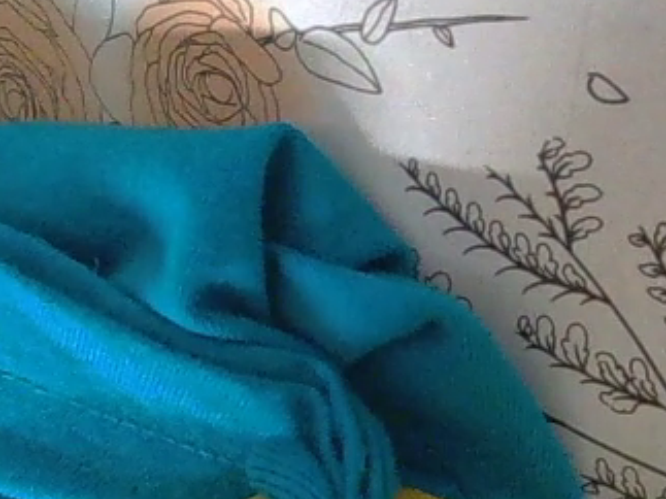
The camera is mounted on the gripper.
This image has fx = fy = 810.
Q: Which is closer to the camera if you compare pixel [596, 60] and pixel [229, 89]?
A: Pixel [596, 60]
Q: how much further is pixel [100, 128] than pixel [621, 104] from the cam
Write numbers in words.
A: Three centimetres
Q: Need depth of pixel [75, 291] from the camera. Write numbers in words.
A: Nine centimetres
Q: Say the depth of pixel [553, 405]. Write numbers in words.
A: Nine centimetres
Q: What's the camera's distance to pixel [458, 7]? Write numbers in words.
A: Eight centimetres
